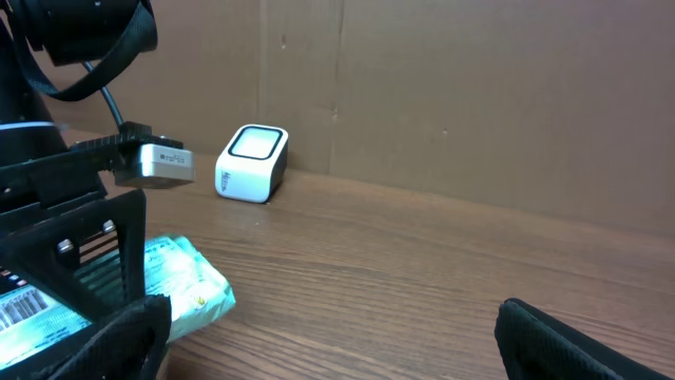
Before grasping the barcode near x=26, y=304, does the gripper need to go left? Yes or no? yes
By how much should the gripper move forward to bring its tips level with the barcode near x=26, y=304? ~0.064 meters
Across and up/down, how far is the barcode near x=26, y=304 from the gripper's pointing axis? left by 0.162 meters and down by 0.059 meters
